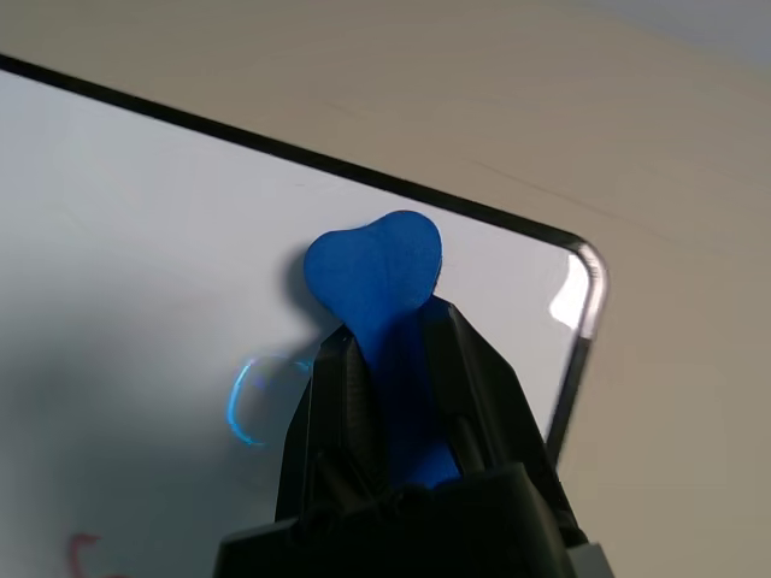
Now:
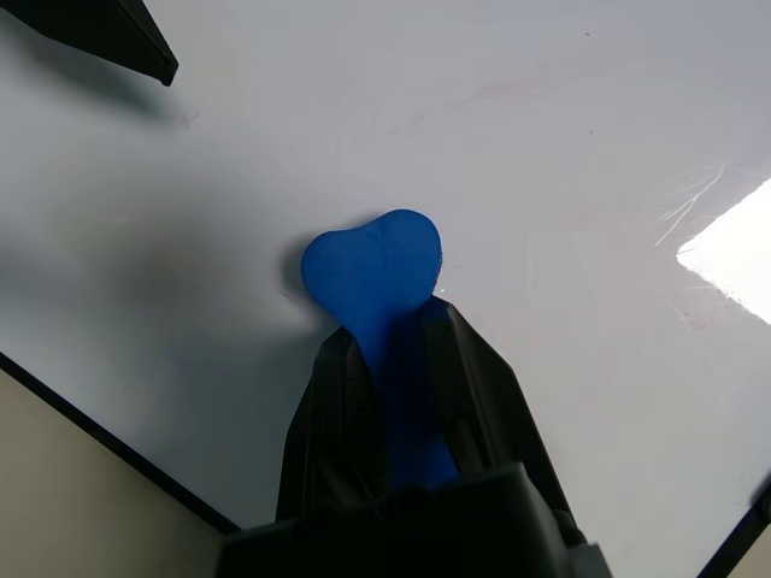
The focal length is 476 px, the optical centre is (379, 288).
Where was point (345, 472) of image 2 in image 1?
on the gripper
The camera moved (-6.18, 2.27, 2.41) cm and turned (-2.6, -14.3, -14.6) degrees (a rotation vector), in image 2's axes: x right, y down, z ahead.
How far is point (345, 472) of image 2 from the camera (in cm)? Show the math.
Match in image 1: it moves with the camera, so can't triangulate
Depth ~ 8.8 cm
